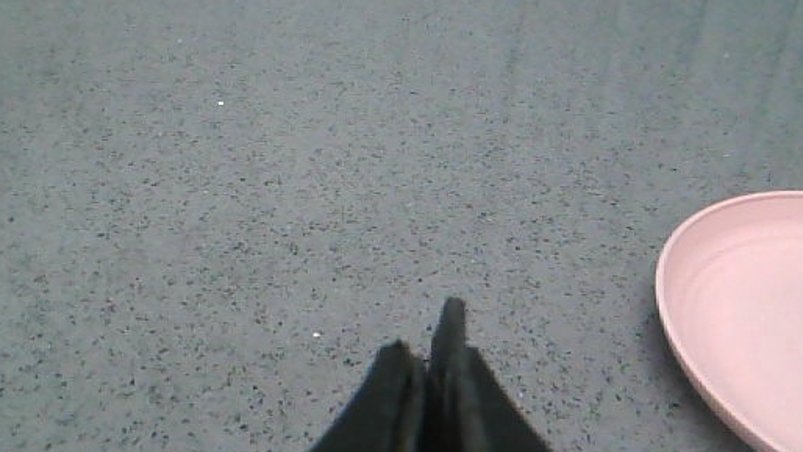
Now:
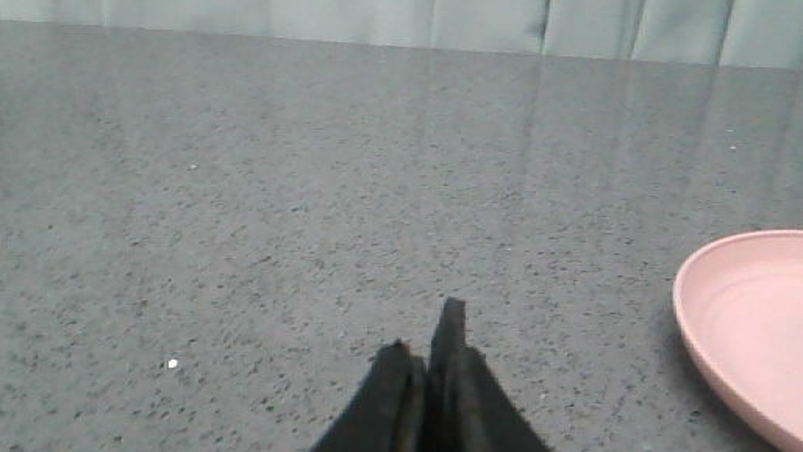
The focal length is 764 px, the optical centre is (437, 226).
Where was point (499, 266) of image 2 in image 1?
[478, 241]
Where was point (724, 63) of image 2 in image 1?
out of view
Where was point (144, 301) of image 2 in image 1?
[112, 305]
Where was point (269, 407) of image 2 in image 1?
[243, 426]
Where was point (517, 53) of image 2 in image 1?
out of view
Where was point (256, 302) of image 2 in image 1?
[228, 300]
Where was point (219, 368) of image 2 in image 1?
[191, 382]
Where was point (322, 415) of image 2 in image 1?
[297, 431]
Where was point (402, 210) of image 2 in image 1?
[378, 176]
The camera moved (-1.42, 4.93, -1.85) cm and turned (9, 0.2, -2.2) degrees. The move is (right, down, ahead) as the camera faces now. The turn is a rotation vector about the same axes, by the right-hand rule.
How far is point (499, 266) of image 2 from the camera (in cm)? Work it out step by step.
Same point in image 1: (478, 241)
Lens distortion: small
Corrected for the turn = (478, 241) rotated by (-9, -0.2, 2.2) degrees = (473, 364)
Disparity in y = 364 - 266 = 98 px
Pixels from centre = 364 - 226 = 138 px
Depth = (focal length · move down - pixels from centre · move ahead) / disparity = (764 · 4.93 - 138 · (-1.85)) / 98 = (3766.52 - (-255.3)) / 98 = 4021.82 / 98 = 41.0 cm
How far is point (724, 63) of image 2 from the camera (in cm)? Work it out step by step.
Same point in image 1: out of view, so can't triangulate
Depth ≈ 83.3 cm
